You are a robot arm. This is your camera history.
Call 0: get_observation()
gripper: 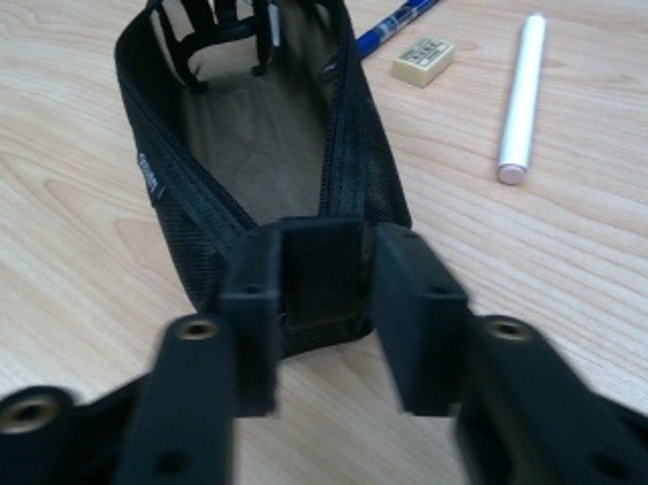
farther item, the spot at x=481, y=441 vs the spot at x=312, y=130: the spot at x=312, y=130
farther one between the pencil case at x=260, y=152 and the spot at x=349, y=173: the pencil case at x=260, y=152
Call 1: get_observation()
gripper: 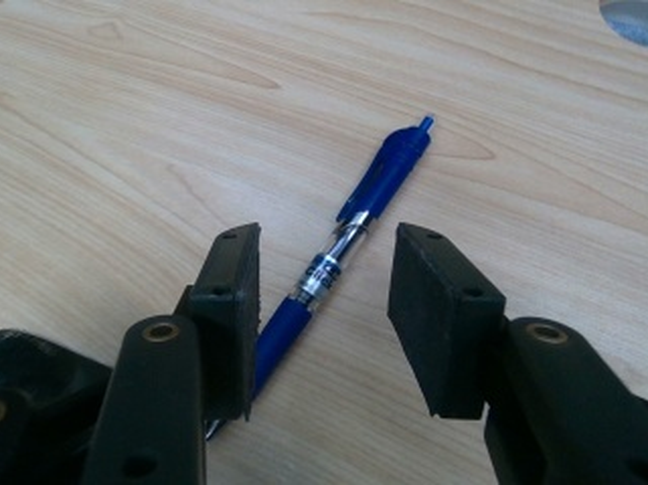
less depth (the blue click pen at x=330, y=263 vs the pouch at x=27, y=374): the pouch
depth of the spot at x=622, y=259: 168 mm
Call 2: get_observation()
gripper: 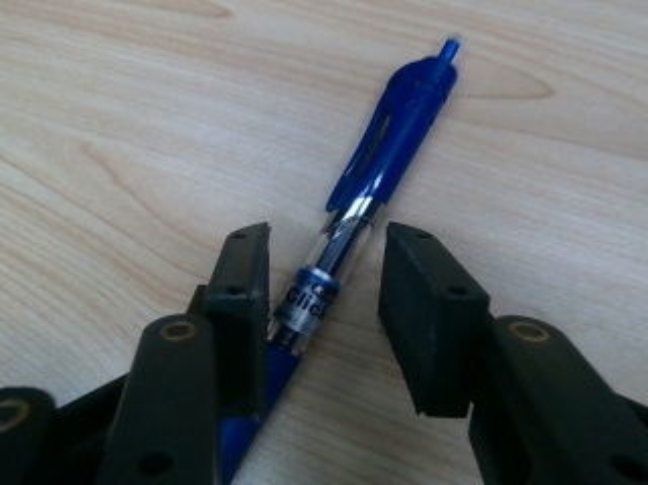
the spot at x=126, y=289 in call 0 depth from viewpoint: 186 mm
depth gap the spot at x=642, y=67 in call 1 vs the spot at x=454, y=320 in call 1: 123 mm
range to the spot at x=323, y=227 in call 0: 90 mm
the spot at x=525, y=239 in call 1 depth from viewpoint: 171 mm
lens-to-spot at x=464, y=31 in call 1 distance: 210 mm
